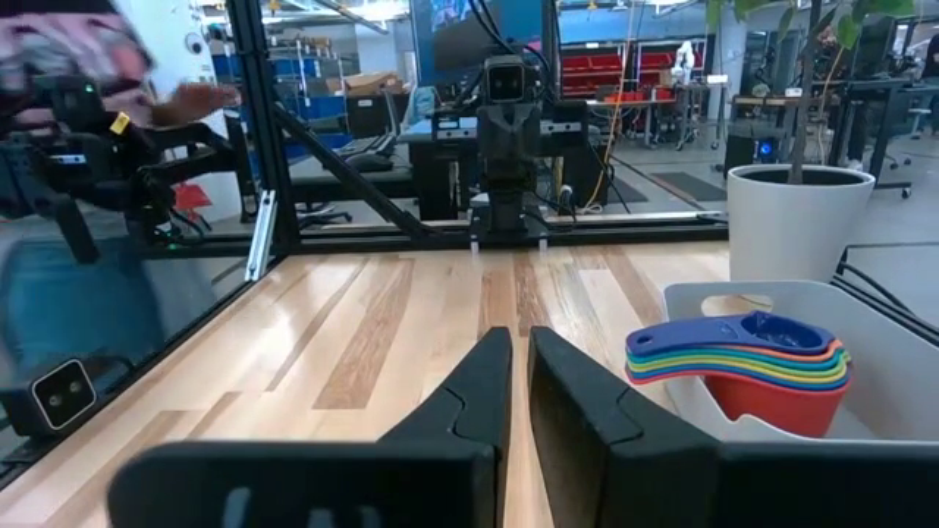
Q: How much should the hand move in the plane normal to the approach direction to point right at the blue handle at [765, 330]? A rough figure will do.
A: right 7 inches and down 4 inches
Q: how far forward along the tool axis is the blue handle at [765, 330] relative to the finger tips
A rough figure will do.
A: around 8 inches
